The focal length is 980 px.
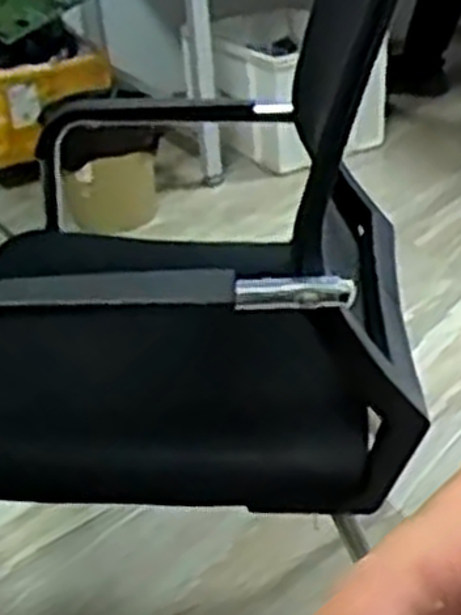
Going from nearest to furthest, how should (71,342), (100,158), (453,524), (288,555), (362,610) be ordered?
(362,610)
(453,524)
(71,342)
(288,555)
(100,158)

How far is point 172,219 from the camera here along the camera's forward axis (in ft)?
8.25

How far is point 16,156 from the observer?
99.32 inches

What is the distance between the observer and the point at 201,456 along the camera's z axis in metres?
0.93

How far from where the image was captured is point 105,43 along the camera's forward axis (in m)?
2.69

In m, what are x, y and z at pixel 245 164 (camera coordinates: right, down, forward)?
(0.042, -0.384, 2.723)

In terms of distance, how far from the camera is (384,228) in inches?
47.73

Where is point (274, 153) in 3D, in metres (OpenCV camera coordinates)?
(0.117, -0.400, 2.644)

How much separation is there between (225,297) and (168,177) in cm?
179.5

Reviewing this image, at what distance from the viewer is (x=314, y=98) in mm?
1134

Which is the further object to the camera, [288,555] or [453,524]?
[288,555]

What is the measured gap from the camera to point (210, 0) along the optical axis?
8.023 feet

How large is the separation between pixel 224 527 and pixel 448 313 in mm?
768

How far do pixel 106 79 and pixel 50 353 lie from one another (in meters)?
1.92

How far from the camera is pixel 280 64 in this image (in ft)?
7.89

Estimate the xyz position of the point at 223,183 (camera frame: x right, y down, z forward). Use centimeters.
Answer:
(-1.8, -32.2, 264.9)

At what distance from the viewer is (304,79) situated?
1146mm

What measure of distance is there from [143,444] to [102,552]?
1.776 feet

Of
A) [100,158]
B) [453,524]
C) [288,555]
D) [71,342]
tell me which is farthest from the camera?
[100,158]

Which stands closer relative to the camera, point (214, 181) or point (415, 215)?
point (415, 215)

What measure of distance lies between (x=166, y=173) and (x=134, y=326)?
1.69 meters

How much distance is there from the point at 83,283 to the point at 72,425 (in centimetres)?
17.3

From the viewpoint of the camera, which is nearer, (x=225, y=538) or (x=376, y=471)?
(x=376, y=471)
